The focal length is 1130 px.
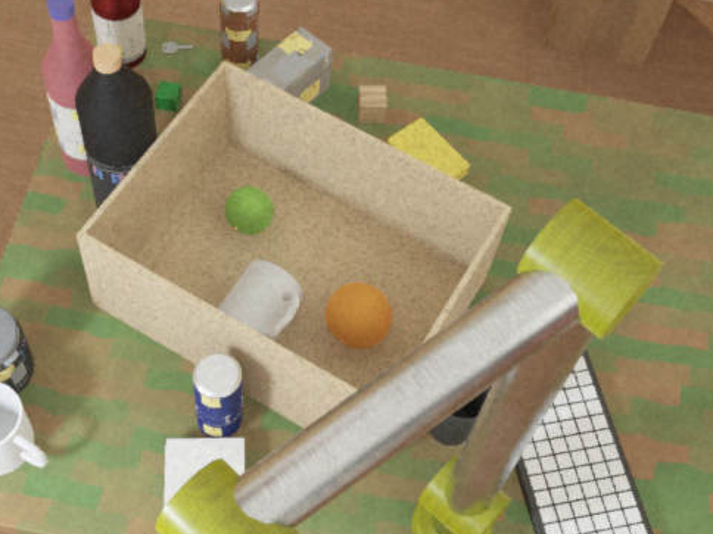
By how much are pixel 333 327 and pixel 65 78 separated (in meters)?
0.436

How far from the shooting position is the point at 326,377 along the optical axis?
3.944 feet

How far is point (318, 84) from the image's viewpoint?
1567 mm

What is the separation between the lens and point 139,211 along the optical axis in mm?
1373

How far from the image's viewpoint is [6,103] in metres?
2.333

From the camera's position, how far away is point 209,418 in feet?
4.196

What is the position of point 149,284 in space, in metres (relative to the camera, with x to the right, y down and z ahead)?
(-0.231, 0.020, 1.259)

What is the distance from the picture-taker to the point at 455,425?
1278 millimetres

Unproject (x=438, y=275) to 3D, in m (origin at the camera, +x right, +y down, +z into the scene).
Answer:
(0.105, 0.011, 1.465)

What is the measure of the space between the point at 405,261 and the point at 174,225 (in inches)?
11.96

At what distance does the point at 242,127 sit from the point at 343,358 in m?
0.336

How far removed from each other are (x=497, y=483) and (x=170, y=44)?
83.9 cm

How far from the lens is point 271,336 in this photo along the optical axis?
1313 mm

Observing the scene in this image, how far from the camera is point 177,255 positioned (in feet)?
4.750

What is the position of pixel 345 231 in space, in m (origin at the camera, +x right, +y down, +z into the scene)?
(-0.015, -0.046, 1.486)

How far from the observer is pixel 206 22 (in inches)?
97.73
